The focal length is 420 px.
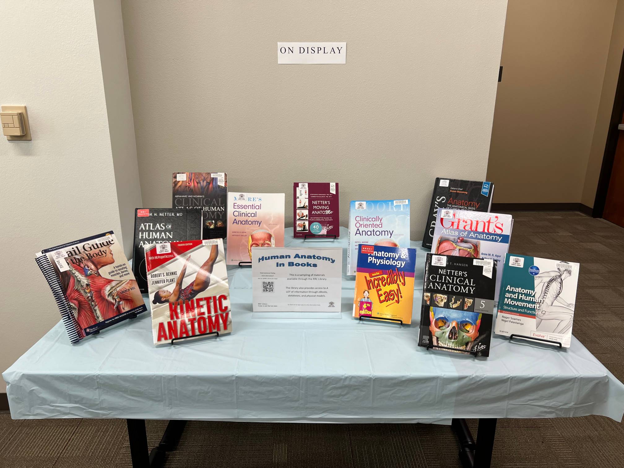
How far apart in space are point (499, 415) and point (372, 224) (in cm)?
81

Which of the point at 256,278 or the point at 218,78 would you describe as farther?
the point at 218,78

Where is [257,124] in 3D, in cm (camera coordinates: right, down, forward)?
(-26, -53, 204)

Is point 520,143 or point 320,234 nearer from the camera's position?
point 320,234

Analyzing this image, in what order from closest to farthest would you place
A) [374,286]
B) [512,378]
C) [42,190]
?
[512,378] → [374,286] → [42,190]

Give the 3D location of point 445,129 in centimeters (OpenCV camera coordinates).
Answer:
(64, -50, 205)

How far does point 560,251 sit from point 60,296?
4.16m

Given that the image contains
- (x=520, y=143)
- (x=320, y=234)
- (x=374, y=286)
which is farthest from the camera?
(x=520, y=143)

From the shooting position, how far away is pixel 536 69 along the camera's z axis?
4844 mm

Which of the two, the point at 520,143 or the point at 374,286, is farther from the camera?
the point at 520,143

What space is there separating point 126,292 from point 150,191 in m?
0.86

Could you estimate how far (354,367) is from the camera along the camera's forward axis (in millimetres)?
1161

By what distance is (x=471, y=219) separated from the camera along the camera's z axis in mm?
1544

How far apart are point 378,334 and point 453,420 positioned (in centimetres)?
95

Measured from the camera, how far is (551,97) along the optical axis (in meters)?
4.95

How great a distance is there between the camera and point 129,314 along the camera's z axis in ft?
4.52

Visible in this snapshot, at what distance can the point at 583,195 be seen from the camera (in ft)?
17.4

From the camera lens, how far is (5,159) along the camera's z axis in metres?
1.67

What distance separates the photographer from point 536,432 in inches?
76.1

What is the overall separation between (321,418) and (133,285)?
28.9 inches

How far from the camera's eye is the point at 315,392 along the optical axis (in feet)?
3.78

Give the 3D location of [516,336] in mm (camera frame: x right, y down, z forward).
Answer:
(613, 307, 1275)

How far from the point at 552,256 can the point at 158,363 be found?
12.4ft
